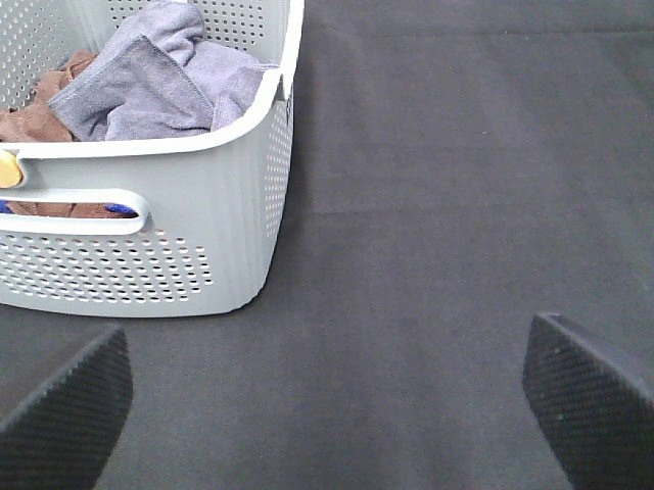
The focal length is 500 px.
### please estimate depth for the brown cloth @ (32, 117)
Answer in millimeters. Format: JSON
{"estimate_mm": 451}

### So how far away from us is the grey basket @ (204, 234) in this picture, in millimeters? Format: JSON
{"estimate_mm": 312}

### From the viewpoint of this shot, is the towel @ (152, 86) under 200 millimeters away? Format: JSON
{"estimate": false}

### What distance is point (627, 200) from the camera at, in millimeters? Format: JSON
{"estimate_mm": 498}

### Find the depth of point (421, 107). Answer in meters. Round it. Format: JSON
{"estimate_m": 0.58}

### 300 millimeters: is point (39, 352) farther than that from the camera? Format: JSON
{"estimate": true}

